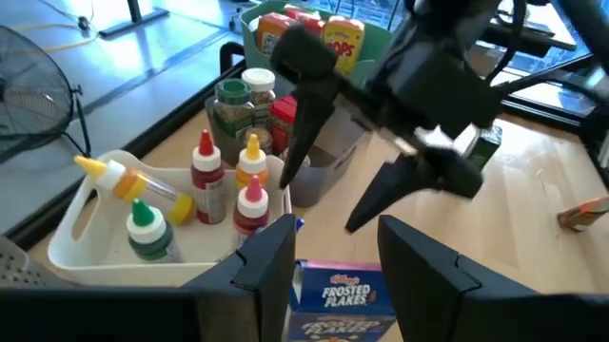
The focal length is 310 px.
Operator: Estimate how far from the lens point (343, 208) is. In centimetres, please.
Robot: As far as I can tell, point (343, 208) is 42.2 cm from the camera.
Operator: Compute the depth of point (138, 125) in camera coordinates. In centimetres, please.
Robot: The distance from the camera to point (138, 125) is 172.0 cm.
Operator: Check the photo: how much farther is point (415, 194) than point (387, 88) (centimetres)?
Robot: The offset in depth of point (415, 194) relative to point (387, 88) is 25.0 cm.
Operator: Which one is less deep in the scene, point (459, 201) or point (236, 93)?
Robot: Weighing point (459, 201) against point (236, 93) for camera distance, the nearer is point (236, 93).
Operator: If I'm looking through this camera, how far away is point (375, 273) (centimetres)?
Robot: The distance from the camera to point (375, 273) is 21.4 cm.
